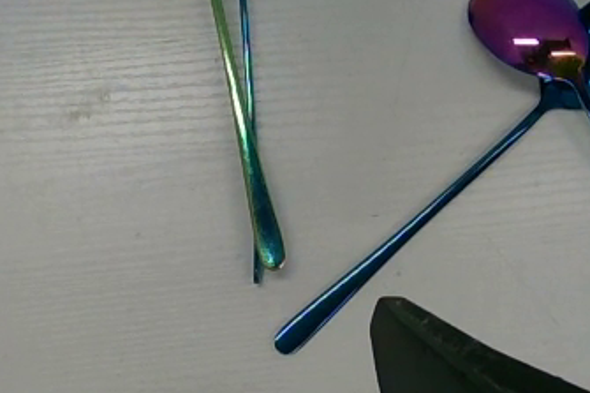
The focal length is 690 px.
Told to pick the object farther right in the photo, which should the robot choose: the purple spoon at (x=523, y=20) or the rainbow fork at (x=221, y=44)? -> The purple spoon
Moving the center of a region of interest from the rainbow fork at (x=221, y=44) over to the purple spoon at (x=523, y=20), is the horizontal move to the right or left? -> Right
